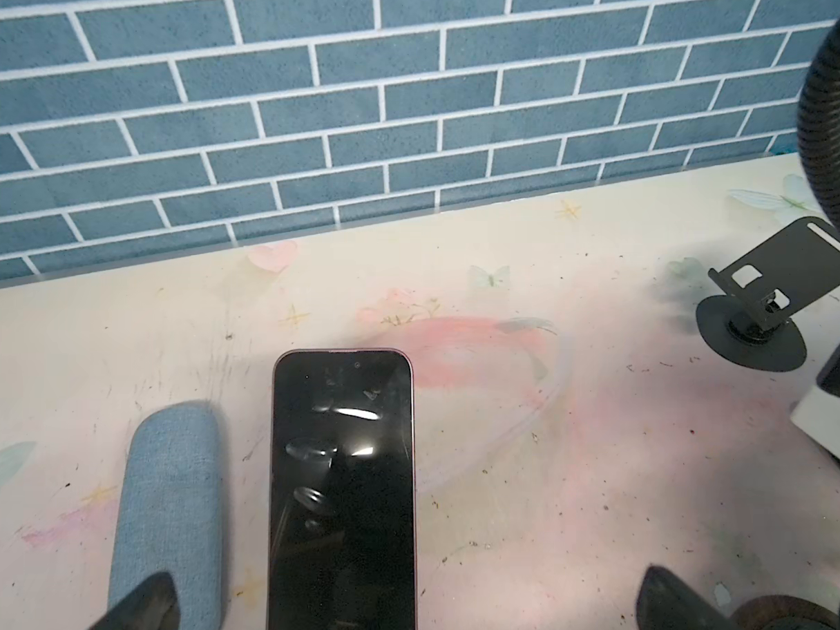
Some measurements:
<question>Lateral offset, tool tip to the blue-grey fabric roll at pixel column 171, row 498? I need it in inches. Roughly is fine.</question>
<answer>In the left-right direction, the blue-grey fabric roll at pixel column 171, row 498 is displaced from the claw by 6 in left.</answer>
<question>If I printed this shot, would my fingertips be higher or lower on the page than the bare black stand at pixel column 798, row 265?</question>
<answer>In the shot, the fingertips appear lower than the bare black stand at pixel column 798, row 265.</answer>
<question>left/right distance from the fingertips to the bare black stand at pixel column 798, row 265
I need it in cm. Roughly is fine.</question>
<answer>The arm's lateral step to align the jaws with the bare black stand at pixel column 798, row 265 is 30 cm right.</answer>
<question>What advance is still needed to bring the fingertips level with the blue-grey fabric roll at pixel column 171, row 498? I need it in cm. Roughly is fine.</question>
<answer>In the gripper's forward direction, the gap from the tips to the blue-grey fabric roll at pixel column 171, row 498 measures 16 cm.</answer>
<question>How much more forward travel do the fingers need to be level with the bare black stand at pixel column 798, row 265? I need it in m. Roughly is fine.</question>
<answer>Measured along the approach axis, the fingertips are short of the bare black stand at pixel column 798, row 265 by 0.27 m.</answer>
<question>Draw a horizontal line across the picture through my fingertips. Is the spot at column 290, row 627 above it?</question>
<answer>No.</answer>
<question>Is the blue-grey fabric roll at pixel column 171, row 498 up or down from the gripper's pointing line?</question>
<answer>For pointing at the blue-grey fabric roll at pixel column 171, row 498, the required vertical shift in gripper coordinates is down.</answer>
